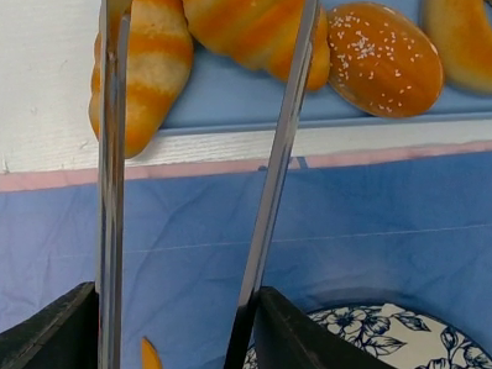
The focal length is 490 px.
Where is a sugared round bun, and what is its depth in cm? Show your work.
Location: (387, 69)
Edges: (385, 6), (387, 116)
Span in the image = √((387 − 385)² + (116 − 6)²) = 110 px
Real span ≈ 6.2 cm
Distance from the camera = focal length × real span / span in the image = 490 × 6.2 / 110 = 27.6 cm
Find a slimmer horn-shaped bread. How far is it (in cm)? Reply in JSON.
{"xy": [161, 42], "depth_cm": 28.3}
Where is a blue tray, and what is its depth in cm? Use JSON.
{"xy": [228, 98], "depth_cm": 32.3}
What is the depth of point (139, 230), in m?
0.337
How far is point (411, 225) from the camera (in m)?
0.323
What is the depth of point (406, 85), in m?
0.277
